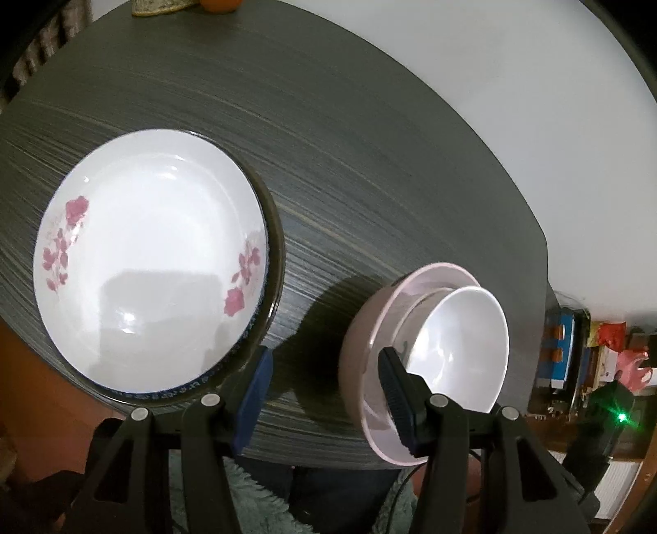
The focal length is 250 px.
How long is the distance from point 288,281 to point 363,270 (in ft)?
0.221

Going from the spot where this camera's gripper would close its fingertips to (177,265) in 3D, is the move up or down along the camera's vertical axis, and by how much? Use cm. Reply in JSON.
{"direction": "up", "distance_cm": 4.5}

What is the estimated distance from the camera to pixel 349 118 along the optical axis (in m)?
0.223

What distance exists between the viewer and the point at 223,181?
5.43 inches

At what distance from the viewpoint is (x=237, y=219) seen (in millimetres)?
145

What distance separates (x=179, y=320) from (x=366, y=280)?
151mm

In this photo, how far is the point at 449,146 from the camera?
11.66 inches

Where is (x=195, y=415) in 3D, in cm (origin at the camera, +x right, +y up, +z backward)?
(-4.2, -4.2, -6.5)

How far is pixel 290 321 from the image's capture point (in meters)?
0.186

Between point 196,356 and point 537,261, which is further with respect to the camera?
point 537,261

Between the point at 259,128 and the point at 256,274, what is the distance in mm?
131

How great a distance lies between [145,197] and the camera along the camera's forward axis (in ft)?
0.412

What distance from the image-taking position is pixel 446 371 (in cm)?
18.6

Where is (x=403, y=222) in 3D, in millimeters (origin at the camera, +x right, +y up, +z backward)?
(78, 59, -239)

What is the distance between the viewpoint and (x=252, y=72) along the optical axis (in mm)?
181

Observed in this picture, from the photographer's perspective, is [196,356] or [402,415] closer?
[402,415]

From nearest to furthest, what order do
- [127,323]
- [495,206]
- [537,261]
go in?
[127,323], [495,206], [537,261]

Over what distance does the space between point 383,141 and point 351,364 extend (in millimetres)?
228

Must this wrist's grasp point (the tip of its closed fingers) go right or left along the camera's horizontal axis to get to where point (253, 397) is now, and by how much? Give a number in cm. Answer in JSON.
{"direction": "left", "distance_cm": 2.7}

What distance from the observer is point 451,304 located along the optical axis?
168 mm

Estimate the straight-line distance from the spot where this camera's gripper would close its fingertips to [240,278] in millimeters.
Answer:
68

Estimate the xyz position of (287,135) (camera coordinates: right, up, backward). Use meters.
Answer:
(-0.034, 0.129, -0.193)

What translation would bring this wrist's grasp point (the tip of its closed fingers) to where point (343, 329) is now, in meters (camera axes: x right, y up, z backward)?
(0.015, -0.004, -0.074)

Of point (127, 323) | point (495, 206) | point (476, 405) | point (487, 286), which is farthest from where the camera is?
point (495, 206)

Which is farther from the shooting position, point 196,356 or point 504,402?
point 504,402

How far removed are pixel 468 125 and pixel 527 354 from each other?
0.458 m

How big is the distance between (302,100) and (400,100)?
15.3cm
